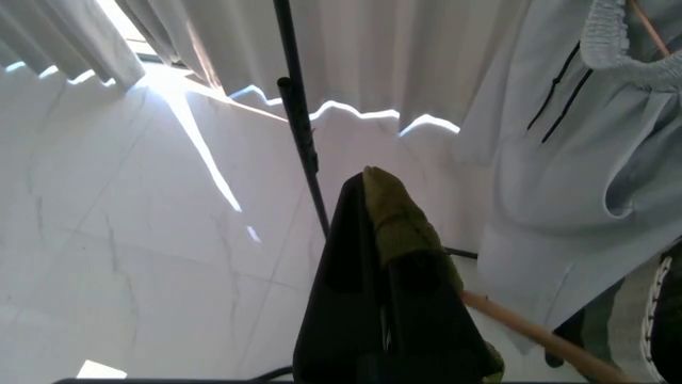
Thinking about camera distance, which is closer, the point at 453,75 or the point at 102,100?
the point at 453,75

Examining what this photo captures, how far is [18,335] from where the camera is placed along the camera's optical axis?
3.662 feet

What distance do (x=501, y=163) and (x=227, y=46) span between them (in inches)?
46.24

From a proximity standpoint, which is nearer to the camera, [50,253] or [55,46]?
[50,253]

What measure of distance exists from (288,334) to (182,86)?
48.78 inches

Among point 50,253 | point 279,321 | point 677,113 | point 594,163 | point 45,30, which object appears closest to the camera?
point 677,113

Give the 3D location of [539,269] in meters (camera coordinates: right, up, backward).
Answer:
(0.325, -0.121, -0.558)

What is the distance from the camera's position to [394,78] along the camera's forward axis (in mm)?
1300

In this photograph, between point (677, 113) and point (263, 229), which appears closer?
point (677, 113)

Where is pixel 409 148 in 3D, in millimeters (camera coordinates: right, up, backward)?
(284, 184, -1394)

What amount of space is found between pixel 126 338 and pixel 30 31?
1.423m

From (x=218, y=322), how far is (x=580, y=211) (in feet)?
3.424

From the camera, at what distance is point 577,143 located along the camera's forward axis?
0.413 metres

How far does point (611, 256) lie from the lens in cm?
40.7

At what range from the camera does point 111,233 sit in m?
1.282

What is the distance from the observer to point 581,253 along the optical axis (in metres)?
0.457

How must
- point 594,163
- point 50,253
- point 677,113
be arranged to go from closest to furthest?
1. point 677,113
2. point 594,163
3. point 50,253

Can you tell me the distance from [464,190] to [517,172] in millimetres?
732

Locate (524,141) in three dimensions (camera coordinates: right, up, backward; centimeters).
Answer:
(29.9, 8.6, -55.4)

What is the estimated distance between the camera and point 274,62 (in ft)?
4.487

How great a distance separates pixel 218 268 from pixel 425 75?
3.290ft

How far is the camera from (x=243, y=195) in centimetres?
133.1

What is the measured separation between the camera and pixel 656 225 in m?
0.341
